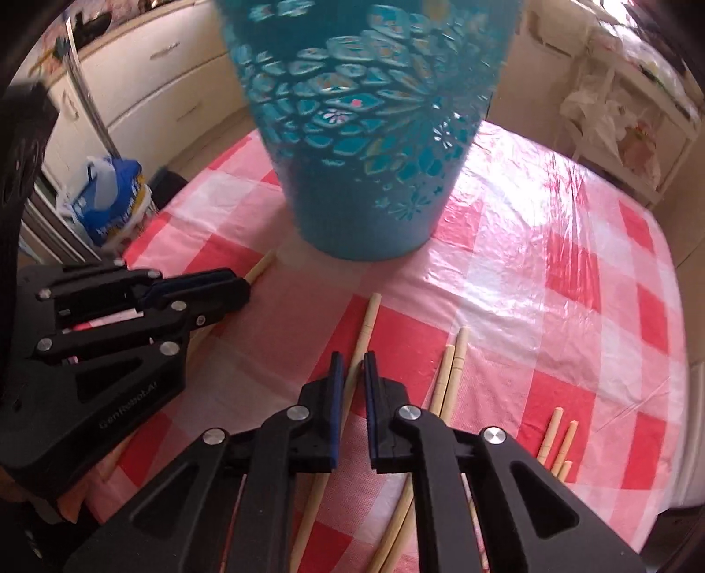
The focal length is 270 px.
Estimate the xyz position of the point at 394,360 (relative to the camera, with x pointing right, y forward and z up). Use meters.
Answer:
(0.020, 0.129, -0.032)

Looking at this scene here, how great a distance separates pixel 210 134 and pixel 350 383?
1.346 meters

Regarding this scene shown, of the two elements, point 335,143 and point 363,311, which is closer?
point 335,143

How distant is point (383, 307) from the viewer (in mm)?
142

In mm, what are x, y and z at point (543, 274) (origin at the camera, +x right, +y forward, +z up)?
(124, 146, 13)

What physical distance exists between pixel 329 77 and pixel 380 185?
0.049 m

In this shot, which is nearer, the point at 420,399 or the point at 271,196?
the point at 420,399

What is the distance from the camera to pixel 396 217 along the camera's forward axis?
4.70 inches

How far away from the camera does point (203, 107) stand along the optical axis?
84.7 centimetres

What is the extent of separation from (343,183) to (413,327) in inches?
3.09

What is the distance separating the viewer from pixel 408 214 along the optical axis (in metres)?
0.120

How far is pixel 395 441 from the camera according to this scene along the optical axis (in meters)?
0.071

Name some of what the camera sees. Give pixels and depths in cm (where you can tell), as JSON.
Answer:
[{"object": "blue-and-white bag", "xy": [110, 198]}, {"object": "tall teal cut-out basket", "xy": [365, 132], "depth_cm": 7.5}]

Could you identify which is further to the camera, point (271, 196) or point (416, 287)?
point (271, 196)

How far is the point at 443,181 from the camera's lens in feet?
0.358

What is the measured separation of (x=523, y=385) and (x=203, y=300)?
6.55 inches

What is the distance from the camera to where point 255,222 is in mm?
172

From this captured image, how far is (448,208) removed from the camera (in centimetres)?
17.3
